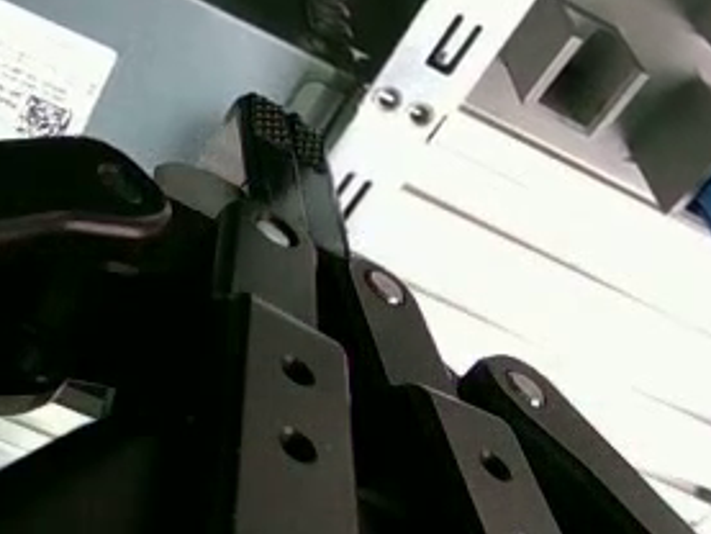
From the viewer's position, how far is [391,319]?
12.6 cm

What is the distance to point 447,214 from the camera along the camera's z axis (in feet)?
1.378

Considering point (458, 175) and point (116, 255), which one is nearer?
point (116, 255)

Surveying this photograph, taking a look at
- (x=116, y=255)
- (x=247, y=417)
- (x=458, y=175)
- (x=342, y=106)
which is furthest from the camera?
(x=458, y=175)

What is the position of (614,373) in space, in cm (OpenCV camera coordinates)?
(11.3, 4.7, 47.6)

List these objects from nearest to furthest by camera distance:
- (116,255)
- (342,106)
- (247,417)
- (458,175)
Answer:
(247,417) < (116,255) < (342,106) < (458,175)

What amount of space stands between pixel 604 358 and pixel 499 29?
0.305 meters

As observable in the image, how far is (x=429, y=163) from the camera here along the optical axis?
1.331 feet

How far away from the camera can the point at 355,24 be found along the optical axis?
9.12 inches

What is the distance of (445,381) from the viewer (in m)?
0.117

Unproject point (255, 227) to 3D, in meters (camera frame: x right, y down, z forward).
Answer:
(-0.012, -0.005, 0.123)

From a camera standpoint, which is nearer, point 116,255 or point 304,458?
point 304,458

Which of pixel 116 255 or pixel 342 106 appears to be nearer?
pixel 116 255

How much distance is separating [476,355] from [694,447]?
121mm

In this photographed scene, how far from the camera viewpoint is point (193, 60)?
0.203 m

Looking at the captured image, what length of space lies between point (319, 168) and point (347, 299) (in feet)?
0.101

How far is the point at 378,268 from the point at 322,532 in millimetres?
63

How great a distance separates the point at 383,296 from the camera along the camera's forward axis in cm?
13.1

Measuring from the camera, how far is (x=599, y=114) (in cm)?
34.9

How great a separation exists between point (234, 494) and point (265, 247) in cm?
4.9

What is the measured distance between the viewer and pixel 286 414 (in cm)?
8.7

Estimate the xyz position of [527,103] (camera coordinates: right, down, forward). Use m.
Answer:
(0.055, -0.054, 0.344)

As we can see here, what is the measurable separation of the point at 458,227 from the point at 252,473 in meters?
0.352
